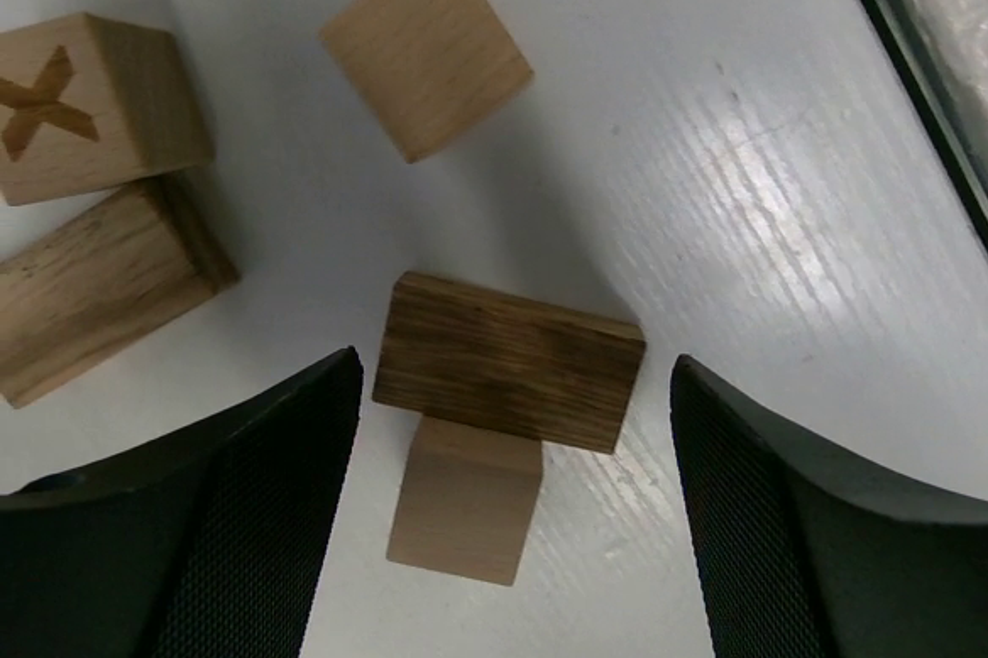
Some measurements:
Q: How much lateral travel brings the tool tip in line with the brown wood block near (423, 46)?
A: left by 1.6 cm
Q: The X-marked block near (98, 114) right of the gripper?
A: no
Q: how much do we shift the wrist sideways to center the fingers on the tan block near (471, 482)
A: left by 0.9 cm
